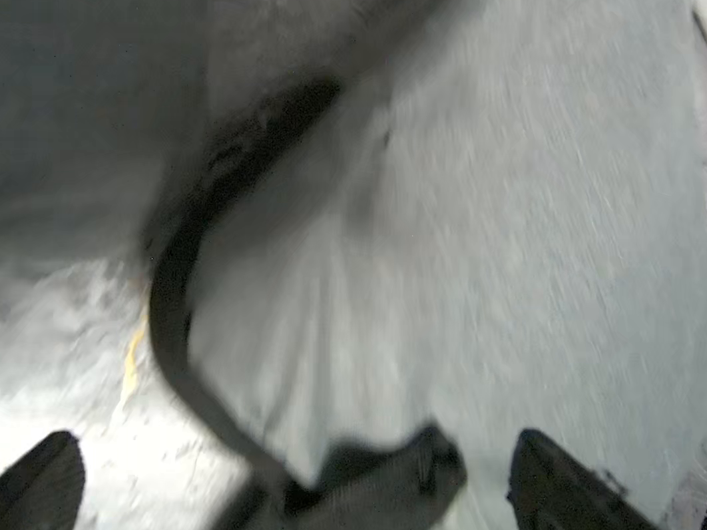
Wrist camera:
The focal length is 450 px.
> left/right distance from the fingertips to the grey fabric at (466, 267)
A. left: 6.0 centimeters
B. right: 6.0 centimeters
B. right: 6.0 centimeters
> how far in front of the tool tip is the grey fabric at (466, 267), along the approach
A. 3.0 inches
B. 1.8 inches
A. 3.0 inches
